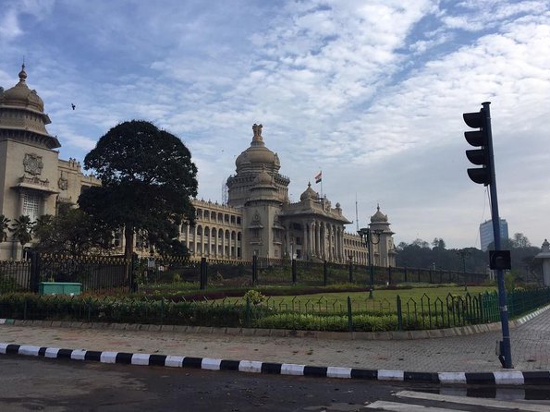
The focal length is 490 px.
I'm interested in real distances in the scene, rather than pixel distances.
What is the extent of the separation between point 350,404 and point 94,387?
3672mm

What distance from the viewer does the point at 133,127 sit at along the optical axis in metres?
36.5

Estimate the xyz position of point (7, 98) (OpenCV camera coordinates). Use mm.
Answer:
(-28053, -11303, 50440)

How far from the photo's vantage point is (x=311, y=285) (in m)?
33.5

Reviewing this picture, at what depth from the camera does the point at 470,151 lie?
8.90 m

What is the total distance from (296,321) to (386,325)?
2243 millimetres

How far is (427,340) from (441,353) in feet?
5.46

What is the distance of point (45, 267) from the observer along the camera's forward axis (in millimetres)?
19853

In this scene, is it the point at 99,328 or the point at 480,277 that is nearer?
the point at 99,328

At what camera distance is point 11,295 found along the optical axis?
1590 centimetres

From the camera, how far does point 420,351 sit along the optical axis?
1011cm

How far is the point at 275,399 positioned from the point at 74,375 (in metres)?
3.61

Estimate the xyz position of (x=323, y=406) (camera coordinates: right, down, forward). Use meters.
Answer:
(0.61, 2.52, 6.09)

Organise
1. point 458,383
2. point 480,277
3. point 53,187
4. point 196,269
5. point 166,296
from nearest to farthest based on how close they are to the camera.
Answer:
1. point 458,383
2. point 166,296
3. point 196,269
4. point 53,187
5. point 480,277

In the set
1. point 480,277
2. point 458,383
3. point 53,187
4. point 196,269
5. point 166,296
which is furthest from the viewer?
point 480,277

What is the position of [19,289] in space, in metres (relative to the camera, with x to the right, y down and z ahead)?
(-10.08, 3.31, 18.98)

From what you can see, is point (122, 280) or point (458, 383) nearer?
point (458, 383)

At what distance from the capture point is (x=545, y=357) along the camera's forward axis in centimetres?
915

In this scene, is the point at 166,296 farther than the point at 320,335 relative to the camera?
Yes

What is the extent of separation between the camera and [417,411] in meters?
5.78

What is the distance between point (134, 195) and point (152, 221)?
242cm

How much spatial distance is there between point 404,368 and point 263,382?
8.24ft

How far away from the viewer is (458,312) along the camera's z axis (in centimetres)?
1273
